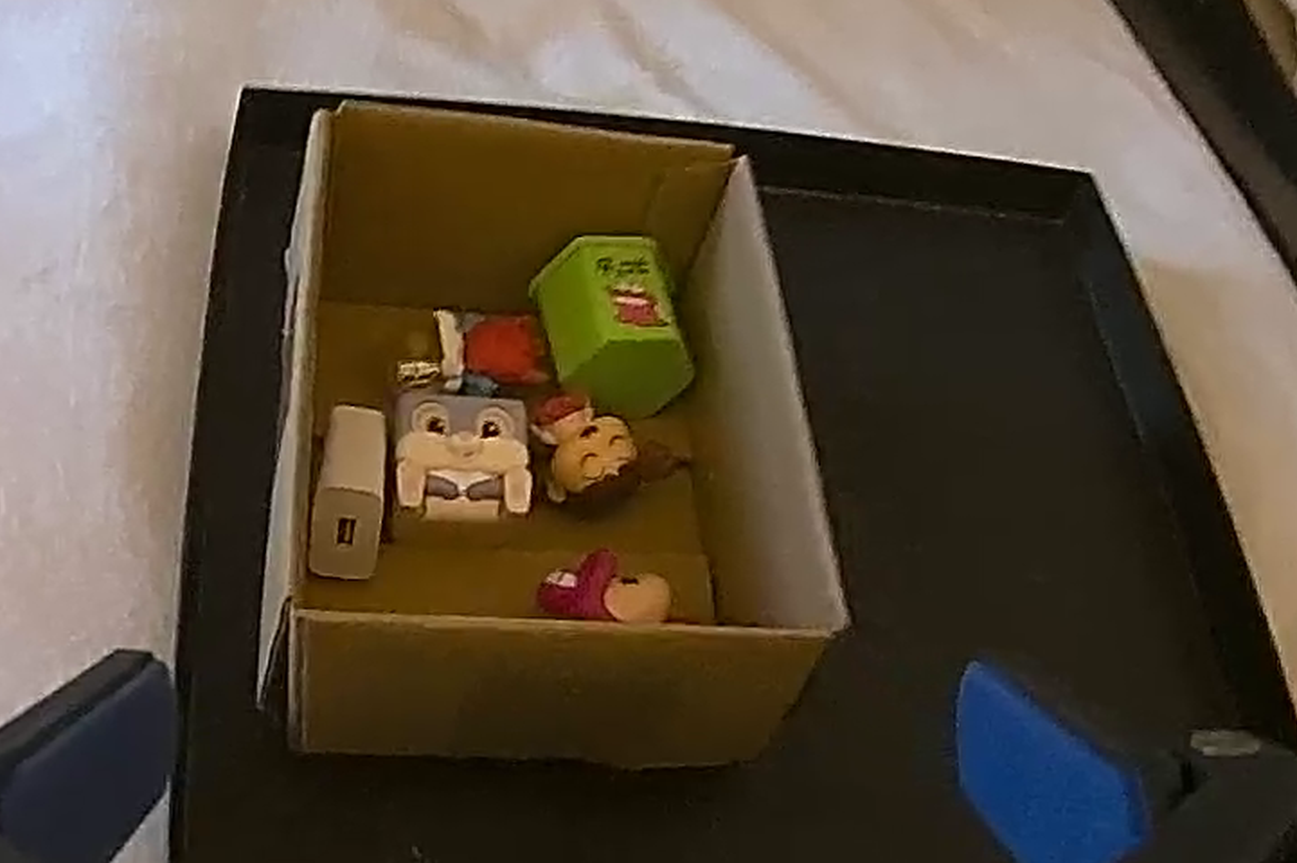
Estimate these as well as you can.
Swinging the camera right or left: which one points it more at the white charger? left
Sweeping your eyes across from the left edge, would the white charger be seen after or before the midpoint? before
